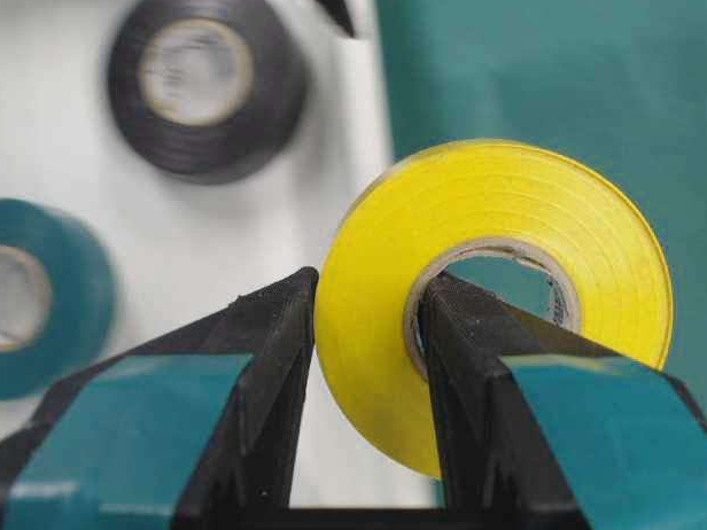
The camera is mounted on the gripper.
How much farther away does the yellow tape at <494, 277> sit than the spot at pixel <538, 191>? 4 inches
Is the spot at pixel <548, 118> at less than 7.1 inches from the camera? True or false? false
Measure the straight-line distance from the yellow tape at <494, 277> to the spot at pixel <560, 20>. 3 inches
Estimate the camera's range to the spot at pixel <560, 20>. 10 inches
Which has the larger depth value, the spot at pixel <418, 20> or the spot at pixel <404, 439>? the spot at pixel <418, 20>
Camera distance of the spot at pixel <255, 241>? 10 inches
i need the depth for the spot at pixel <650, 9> 9 inches
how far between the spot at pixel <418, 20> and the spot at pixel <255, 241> 4 inches
